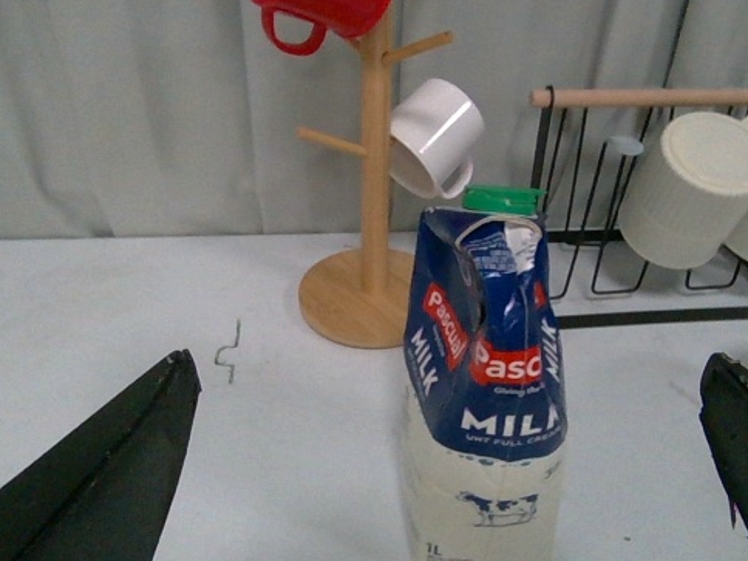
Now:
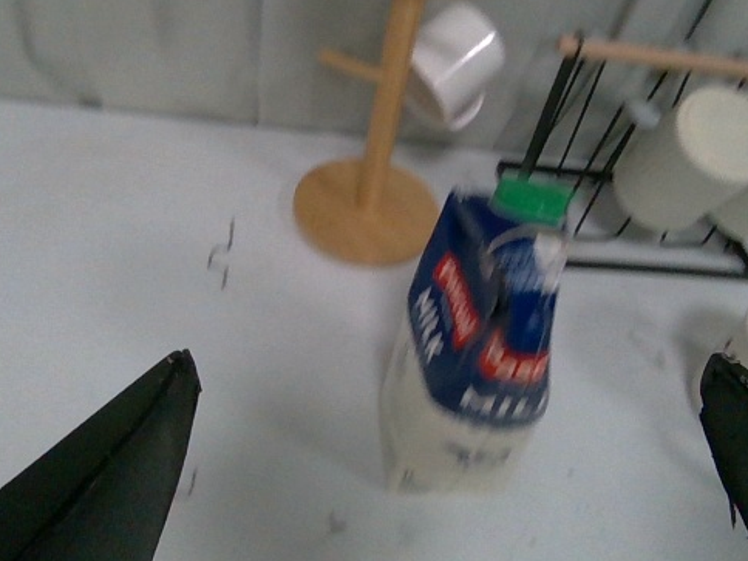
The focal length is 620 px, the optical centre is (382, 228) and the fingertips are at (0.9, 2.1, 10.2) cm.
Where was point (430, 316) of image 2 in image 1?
[424, 352]
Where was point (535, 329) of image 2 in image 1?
[516, 316]
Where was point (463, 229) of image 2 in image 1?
[438, 244]
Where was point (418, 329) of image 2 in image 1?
[415, 373]
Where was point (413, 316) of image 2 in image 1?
[409, 360]
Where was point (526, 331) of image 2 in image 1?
[506, 318]
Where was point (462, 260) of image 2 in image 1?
[445, 283]
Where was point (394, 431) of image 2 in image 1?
[413, 503]
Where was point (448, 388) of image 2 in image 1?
[447, 420]
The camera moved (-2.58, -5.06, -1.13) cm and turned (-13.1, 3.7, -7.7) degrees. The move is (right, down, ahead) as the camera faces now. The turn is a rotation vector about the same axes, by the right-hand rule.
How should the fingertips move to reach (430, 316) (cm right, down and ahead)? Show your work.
In image 1: (424, 352)
Lens distortion: small
With the camera's turn undone = (424, 352) rotated by (13.1, -3.7, 7.7) degrees = (376, 211)
Parallax in y = 211 - 316 = -105 px
Pixels from centre = 211 - 228 = -17 px
Depth = (focal length * move down - pixels from centre * move ahead) / parallax = (620 * (-5.06) - (-17) * (-1.13)) / (-105) = (-3137.2 - 19.21) / (-105) = -3156.41 / (-105) = 30.1 cm
Right of the camera = (x - centre x) * depth / focal length = (430 - 382) * 30.1 / 620 = 2.3 cm
Down from the camera = (y - centre y) * depth / focal length = (316 - 228) * 30.1 / 620 = 4.3 cm
Offset = (right, down, depth) - fingertips = (2.3, 4.3, 30.1) - (0.9, 2.1, 10.2) = (1.4, 2.2, 19.9) cm
Between the fingers? no
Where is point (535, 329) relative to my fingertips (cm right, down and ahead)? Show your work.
In image 1: (516, 316)
Lens distortion: small
With the camera's turn undone = (516, 316) rotated by (13.1, -3.7, 7.7) degrees = (470, 188)
Parallax in y = 188 - 329 = -141 px
Pixels from centre = 188 - 228 = -40 px
Depth = (focal length * move down - pixels from centre * move ahead) / parallax = (620 * (-5.06) - (-40) * (-1.13)) / (-141) = (-3137.2 - 45.2) / (-141) = -3182.4 / (-141) = 22.6 cm
Right of the camera = (x - centre x) * depth / focal length = (535 - 382) * 22.6 / 620 = 5.6 cm
Down from the camera = (y - centre y) * depth / focal length = (329 - 228) * 22.6 / 620 = 3.7 cm
Offset = (right, down, depth) - fingertips = (5.6, 3.7, 22.6) - (0.9, 2.1, 10.2) = (4.7, 1.6, 12.4) cm
Between the fingers? no
